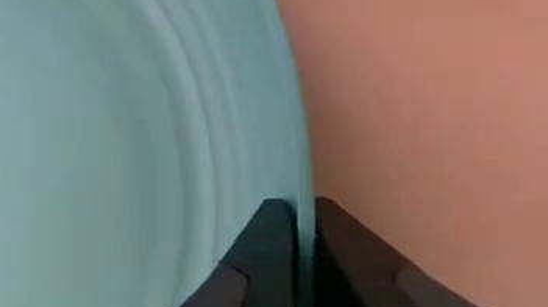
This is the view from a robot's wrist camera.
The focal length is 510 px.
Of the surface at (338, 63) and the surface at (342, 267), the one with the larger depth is the surface at (338, 63).
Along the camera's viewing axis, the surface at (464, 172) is 11.7 centimetres out.
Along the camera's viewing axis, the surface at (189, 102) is 12.6 centimetres out.
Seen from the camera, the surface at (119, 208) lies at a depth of 13.5 centimetres.
